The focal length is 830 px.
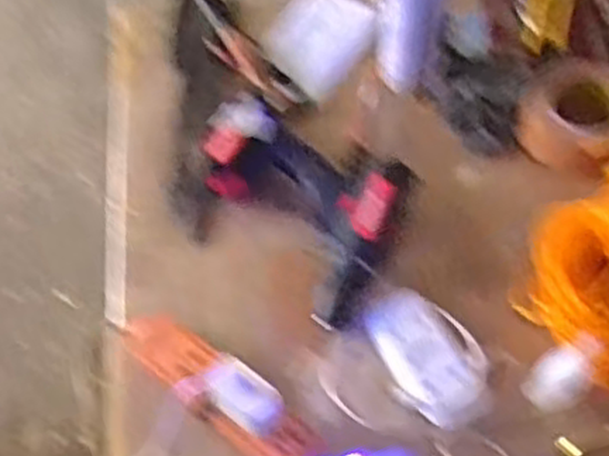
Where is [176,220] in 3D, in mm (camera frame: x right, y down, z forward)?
(-137, -7, 877)

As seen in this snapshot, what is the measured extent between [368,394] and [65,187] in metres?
1.212

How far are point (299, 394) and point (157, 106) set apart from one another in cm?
40.7

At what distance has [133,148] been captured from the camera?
94.8 centimetres

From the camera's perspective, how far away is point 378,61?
97.1 cm

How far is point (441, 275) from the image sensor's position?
84.8 centimetres

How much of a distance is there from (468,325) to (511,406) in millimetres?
91

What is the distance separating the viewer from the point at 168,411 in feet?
2.391

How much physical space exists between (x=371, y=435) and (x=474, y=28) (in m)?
0.511

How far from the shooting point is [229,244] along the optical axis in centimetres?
85.2

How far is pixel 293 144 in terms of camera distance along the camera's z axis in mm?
870

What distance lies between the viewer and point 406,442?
0.730 metres

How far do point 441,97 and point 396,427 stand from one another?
0.384 m

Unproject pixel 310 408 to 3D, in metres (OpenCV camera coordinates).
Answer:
(0.005, 0.165, 0.744)

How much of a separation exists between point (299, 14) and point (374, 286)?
15.93 inches

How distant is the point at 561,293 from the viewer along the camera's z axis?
75.9cm

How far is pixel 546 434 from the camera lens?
736 millimetres

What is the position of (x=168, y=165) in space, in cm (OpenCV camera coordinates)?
(-15.4, -6.9, 92.7)
